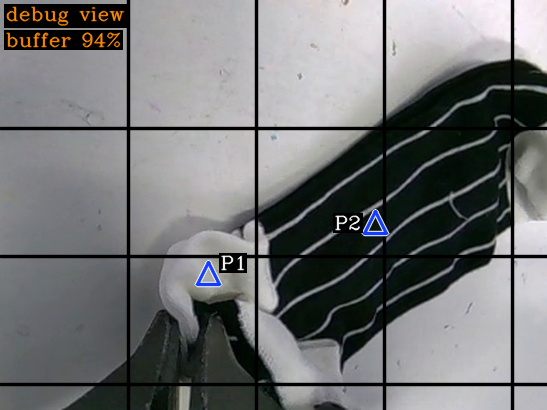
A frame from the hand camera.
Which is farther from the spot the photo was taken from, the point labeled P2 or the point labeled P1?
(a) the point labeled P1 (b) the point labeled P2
b
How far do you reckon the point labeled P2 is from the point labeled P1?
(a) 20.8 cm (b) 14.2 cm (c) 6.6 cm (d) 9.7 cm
c
